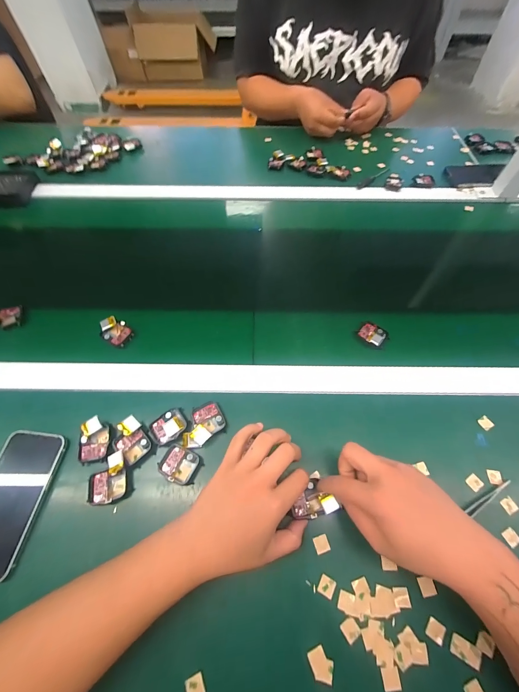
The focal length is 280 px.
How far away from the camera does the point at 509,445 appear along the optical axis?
339mm

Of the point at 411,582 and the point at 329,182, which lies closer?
the point at 411,582

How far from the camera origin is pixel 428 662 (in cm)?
25.1

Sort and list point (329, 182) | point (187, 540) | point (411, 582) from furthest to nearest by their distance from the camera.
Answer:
point (329, 182) > point (411, 582) > point (187, 540)

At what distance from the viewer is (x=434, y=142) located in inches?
28.85

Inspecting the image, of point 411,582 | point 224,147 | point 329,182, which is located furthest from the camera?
point 224,147

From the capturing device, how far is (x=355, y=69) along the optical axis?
29.49 inches

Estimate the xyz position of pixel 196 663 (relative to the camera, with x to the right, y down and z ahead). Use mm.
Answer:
(-59, 301, 261)

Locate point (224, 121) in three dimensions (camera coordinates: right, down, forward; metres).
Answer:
(-0.234, -1.546, 1.939)

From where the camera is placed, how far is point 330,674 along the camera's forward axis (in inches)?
9.87

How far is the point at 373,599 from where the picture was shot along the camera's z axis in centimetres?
27.4

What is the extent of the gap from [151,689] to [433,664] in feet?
0.852

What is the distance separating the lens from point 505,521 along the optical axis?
30.2 cm

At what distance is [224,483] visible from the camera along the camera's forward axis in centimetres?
27.2

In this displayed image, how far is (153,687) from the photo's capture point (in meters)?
0.247

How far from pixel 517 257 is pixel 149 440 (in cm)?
95.0

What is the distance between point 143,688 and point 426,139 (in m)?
1.151

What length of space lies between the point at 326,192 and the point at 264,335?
413 millimetres

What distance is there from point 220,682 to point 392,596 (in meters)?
0.183

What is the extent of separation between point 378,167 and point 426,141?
21.6 cm

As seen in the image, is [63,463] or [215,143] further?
[215,143]

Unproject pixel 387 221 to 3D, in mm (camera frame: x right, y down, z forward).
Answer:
(320, -310, 679)
